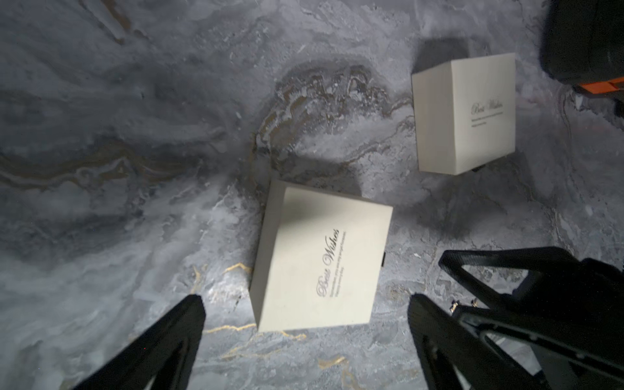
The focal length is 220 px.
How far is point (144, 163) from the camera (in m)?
0.123
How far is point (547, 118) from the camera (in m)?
0.277
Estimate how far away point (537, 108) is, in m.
0.265
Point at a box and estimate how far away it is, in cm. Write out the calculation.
Position in the image: (323, 234)
Edge pixels: (305, 328), (332, 192)
Size in pixels = sqrt((332 - 305)^2 + (328 - 192)^2) = 139 px
True size ≈ 8.0 cm
Distance from the camera = focal length * true size / size in pixels = 220 * 8.0 / 139 = 12.7 cm
